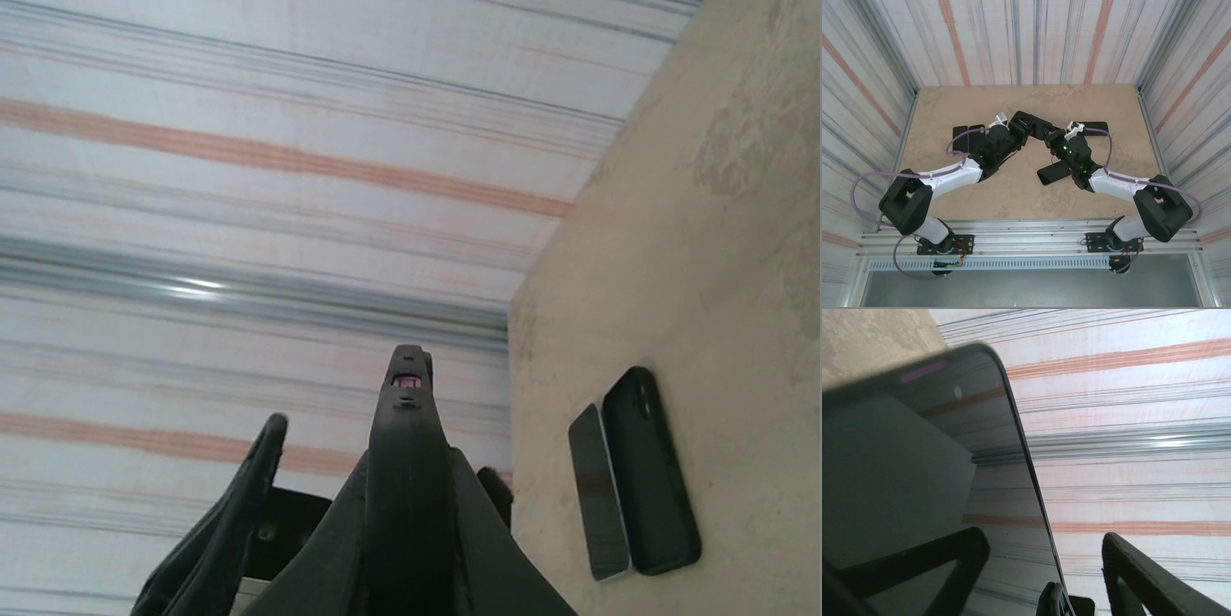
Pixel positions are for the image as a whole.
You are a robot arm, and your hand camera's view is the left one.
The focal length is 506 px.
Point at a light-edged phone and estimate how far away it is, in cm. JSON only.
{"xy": [599, 493], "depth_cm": 45.2}
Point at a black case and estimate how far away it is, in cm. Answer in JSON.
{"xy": [652, 468], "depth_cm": 38.7}
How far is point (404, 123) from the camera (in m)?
0.55
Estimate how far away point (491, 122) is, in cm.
54.2
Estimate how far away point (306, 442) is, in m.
0.75
